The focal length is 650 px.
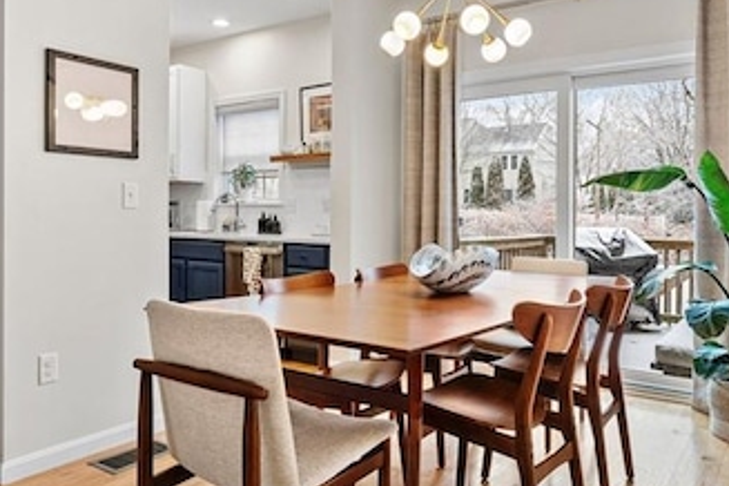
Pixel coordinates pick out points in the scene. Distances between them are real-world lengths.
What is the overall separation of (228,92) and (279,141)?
2.54 feet

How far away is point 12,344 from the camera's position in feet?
8.41

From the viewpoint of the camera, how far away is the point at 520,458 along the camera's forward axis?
1848mm

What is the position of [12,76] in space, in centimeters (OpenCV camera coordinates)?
(-137, -65, 249)

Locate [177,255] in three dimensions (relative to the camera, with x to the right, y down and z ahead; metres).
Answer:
(-1.54, 0.08, 5.40)

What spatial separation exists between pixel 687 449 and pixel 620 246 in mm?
1467

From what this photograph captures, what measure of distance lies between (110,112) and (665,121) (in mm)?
2990

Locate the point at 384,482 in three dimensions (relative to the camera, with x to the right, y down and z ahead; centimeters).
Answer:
(5, 60, 171)

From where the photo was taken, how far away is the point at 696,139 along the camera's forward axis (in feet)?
11.1

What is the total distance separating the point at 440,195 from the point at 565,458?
8.06ft

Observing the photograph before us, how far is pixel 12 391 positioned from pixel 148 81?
56.9 inches

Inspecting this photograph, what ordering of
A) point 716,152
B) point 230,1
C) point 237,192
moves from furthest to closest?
point 237,192 → point 230,1 → point 716,152

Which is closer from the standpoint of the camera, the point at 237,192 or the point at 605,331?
the point at 605,331

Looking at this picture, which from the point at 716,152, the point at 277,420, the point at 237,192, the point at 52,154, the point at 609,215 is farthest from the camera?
the point at 237,192

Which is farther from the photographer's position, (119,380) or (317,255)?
(317,255)

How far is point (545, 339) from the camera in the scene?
1.72 metres

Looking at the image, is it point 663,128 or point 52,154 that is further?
point 663,128

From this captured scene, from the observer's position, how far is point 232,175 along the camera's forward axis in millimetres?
5823

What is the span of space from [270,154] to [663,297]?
3.26 m

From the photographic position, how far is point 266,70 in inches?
217

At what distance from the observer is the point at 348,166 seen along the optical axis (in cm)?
417

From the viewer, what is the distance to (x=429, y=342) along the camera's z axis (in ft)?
5.06

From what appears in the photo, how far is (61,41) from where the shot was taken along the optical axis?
2.64 metres
